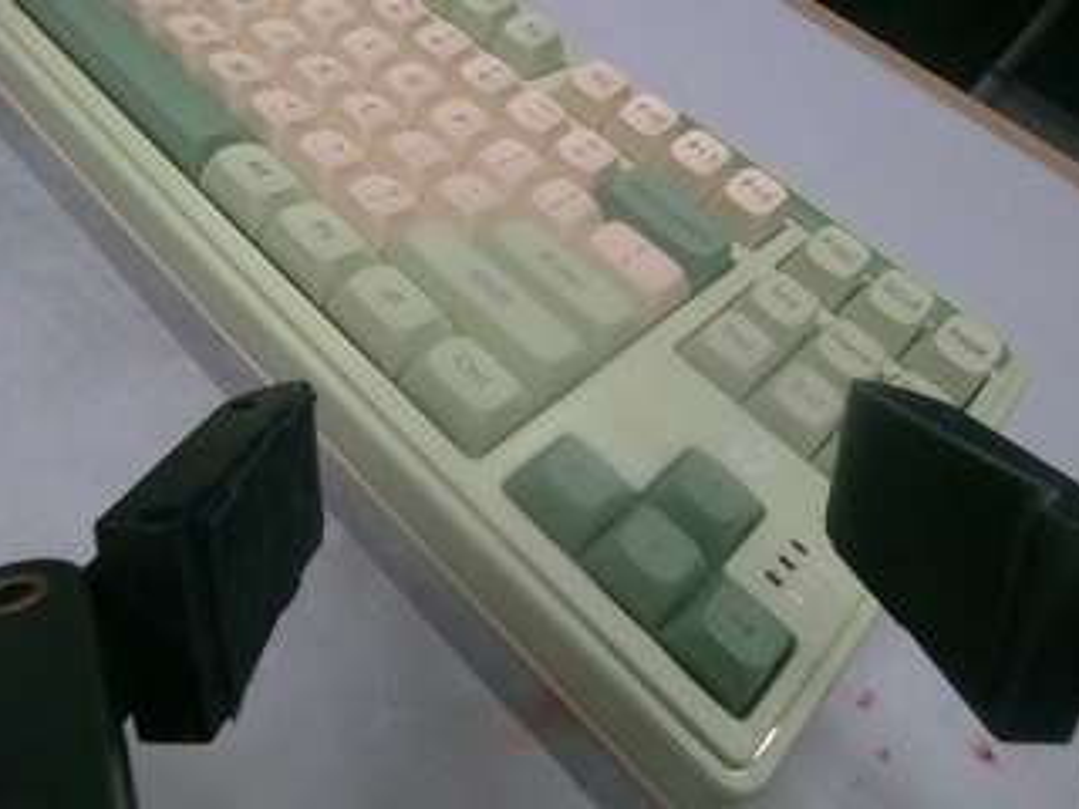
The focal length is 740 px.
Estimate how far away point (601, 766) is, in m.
0.133
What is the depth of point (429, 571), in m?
0.147
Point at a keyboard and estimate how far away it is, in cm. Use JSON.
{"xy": [581, 318], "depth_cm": 15.9}
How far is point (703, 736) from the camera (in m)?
0.119
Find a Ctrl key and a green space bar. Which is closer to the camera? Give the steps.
Ctrl key: pixel (456, 382), depth ≈ 14.1 cm
Green space bar: pixel (190, 126), depth ≈ 16.7 cm
Depths: 14.1 < 16.7
Closer: Ctrl key
